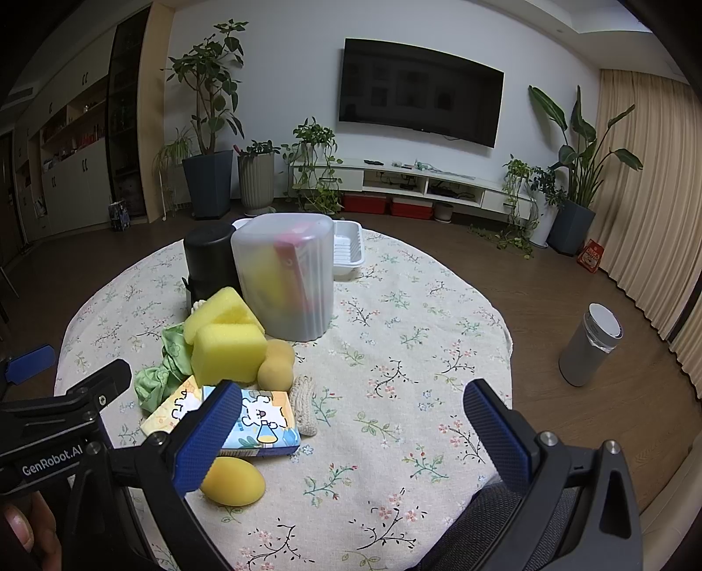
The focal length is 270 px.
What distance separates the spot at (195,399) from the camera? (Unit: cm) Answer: Looks like 19.2 cm.
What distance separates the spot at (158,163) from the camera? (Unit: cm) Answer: Looks like 163.3 cm.
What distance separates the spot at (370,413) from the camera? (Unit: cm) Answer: Looks like 24.0 cm.
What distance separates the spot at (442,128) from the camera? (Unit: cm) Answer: Looks like 174.9 cm.
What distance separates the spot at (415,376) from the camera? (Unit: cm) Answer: Looks like 28.1 cm.
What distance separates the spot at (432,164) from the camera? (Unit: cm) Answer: Looks like 198.0 cm.
